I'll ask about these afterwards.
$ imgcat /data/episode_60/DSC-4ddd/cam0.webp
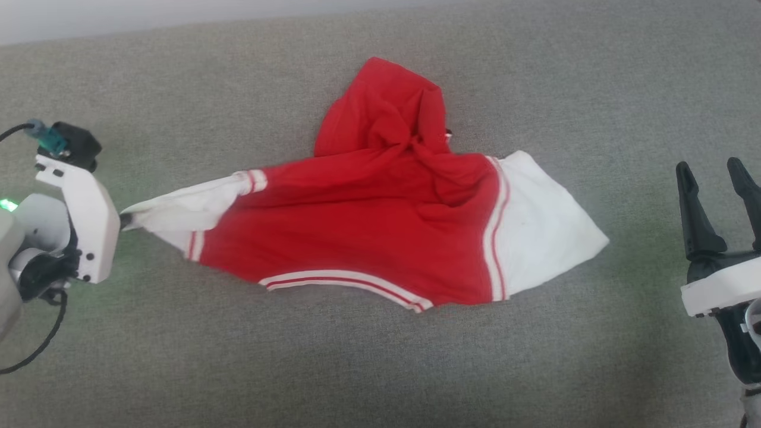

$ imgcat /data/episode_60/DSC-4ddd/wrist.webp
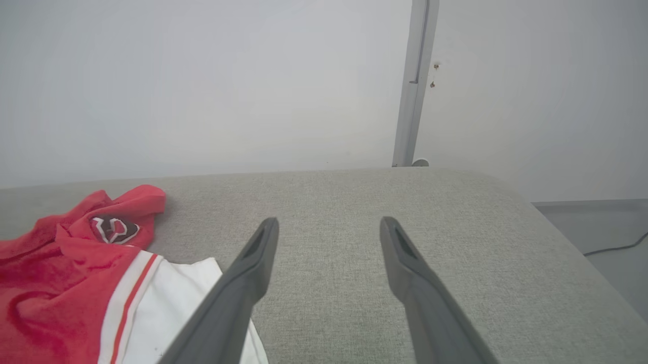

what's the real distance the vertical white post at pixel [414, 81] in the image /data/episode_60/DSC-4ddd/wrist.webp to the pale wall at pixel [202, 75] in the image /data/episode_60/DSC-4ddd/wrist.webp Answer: 44 centimetres.
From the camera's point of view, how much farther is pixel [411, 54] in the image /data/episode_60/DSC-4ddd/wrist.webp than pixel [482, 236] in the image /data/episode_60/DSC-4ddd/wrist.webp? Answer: 23 centimetres.
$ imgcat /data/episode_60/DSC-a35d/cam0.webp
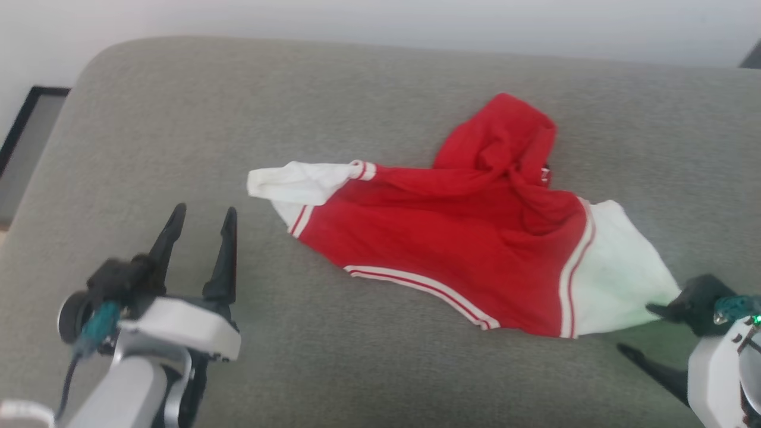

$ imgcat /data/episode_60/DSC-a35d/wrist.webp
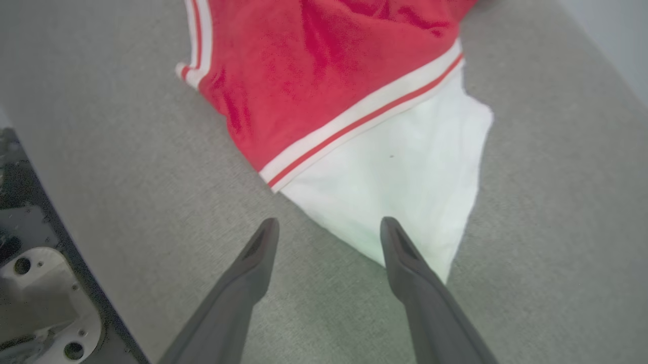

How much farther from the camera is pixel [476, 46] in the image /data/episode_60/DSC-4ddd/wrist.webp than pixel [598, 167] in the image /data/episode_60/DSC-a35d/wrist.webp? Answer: 30 centimetres.
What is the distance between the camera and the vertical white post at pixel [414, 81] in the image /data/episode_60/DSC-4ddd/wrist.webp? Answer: 54 centimetres.
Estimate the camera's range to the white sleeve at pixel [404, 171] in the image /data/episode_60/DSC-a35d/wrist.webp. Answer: 17 centimetres.
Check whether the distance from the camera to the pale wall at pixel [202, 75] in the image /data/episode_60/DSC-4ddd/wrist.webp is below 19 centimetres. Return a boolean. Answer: False
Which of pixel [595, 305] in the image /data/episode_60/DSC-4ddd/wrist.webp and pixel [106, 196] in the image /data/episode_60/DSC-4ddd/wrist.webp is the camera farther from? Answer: Pixel [106, 196] in the image /data/episode_60/DSC-4ddd/wrist.webp.
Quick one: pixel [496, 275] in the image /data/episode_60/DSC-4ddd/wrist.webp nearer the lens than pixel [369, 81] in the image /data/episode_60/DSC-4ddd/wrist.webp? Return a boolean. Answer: True
